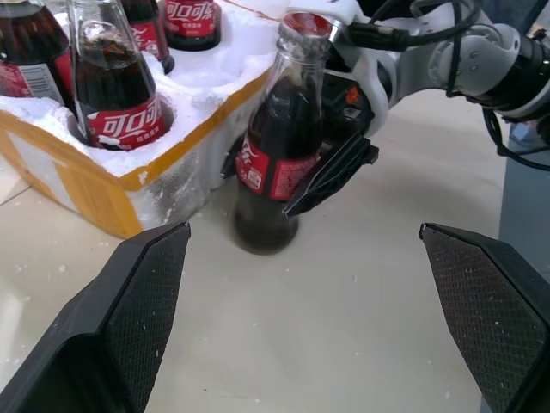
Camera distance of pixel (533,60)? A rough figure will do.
27 cm

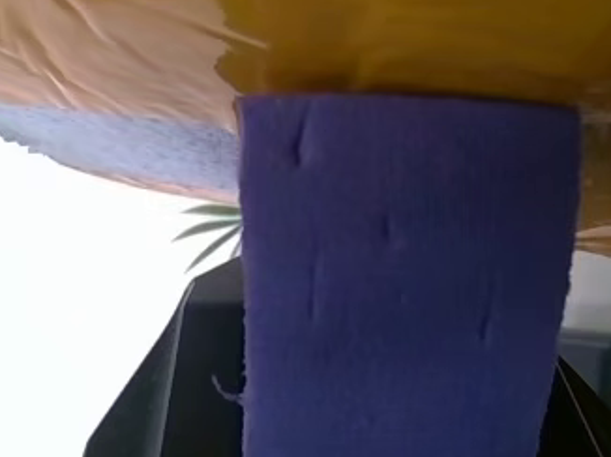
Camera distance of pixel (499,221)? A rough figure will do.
5 cm

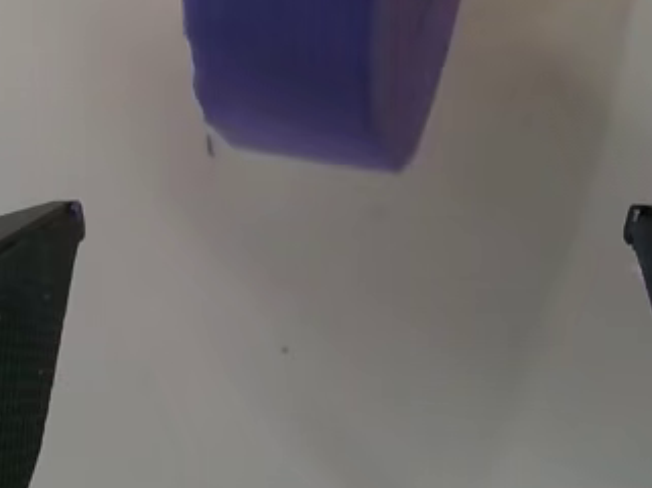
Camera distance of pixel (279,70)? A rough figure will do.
8 cm

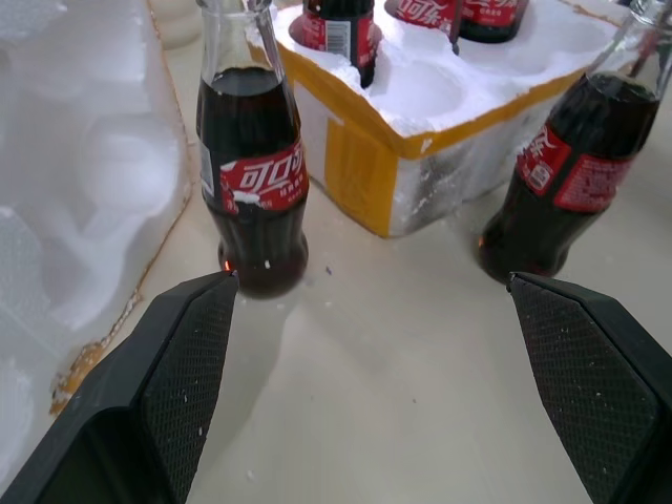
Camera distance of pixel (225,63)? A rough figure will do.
17 cm

